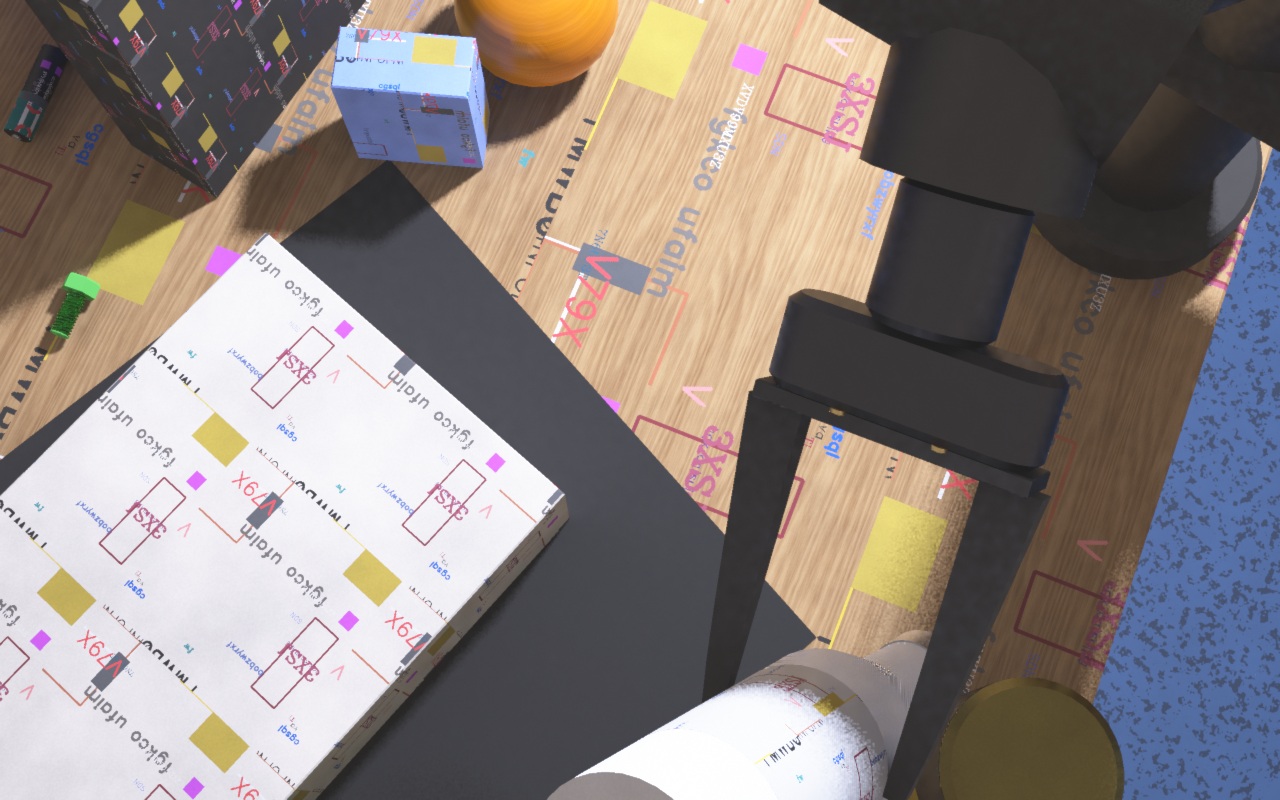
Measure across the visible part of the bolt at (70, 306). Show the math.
Physical size ≈ 3.2 cm
Endpoints: (56, 335), (85, 277)
Size in pixels = √((85 - 56)² + (335 - 277)²) = 65 px
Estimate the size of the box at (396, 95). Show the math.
Physical size ≈ 7.8 cm
Endpoints: (332, 90), (487, 103)
Size in pixels = √((487 - 332)² + (103 - 90)²) = 156 px
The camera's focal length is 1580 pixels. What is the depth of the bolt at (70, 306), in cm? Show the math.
Distance from the camera = focal length × physical size / size in pixels = 1580 × 3.2 / 65 = 77.8 cm
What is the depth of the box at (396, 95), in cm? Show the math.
Distance from the camera = focal length × physical size / size in pixels = 1580 × 7.8 / 156 = 79.0 cm
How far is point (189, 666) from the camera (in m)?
0.681
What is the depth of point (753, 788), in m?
0.429
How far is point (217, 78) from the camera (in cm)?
73.4
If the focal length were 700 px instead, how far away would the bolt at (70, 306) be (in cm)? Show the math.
Distance from the camera = focal length × physical size / size in pixels = 700 × 3.2 / 65 = 34.5 cm
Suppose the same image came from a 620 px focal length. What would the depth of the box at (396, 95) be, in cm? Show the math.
Distance from the camera = focal length × physical size / size in pixels = 620 × 7.8 / 156 = 31.0 cm
